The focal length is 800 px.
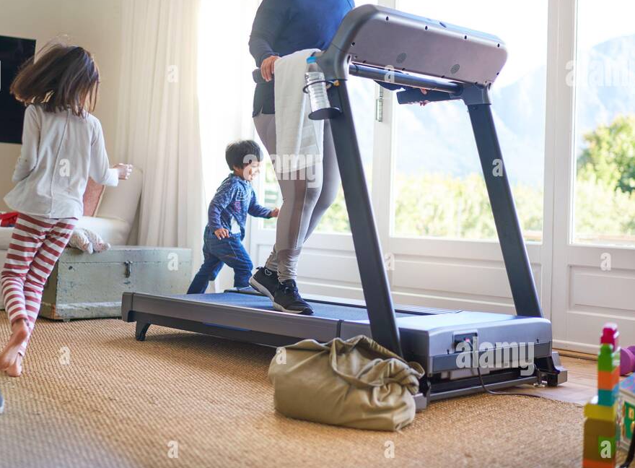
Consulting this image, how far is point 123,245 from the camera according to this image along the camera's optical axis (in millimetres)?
4176

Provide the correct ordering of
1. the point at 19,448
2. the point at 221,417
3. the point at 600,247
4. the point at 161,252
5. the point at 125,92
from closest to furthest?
1. the point at 19,448
2. the point at 221,417
3. the point at 600,247
4. the point at 161,252
5. the point at 125,92

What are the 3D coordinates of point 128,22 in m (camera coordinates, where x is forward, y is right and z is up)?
(4.73, -1.14, 1.27)

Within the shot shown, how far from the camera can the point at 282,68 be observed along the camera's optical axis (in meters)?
2.32

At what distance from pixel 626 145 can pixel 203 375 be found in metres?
1.85

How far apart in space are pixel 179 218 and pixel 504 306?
1.81 m

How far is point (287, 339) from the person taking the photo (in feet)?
8.43

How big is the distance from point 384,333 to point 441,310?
70 cm

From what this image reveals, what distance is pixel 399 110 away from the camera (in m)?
3.85

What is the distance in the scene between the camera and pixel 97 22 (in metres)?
5.05

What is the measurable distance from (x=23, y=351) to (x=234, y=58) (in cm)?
252

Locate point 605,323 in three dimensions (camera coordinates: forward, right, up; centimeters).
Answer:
(311, 109, -34)

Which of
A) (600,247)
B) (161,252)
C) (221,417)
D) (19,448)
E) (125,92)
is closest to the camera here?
(19,448)

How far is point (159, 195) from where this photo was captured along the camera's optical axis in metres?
4.41

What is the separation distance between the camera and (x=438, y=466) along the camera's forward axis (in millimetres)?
1649

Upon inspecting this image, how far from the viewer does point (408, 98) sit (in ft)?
8.84

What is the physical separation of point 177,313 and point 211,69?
1.82 m

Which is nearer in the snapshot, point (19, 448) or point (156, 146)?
point (19, 448)

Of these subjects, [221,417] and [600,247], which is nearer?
[221,417]

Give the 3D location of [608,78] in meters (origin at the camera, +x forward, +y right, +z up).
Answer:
(3.15, 1.13, 0.61)

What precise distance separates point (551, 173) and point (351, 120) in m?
1.40

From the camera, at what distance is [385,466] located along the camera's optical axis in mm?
1627

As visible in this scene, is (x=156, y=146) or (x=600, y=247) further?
(x=156, y=146)
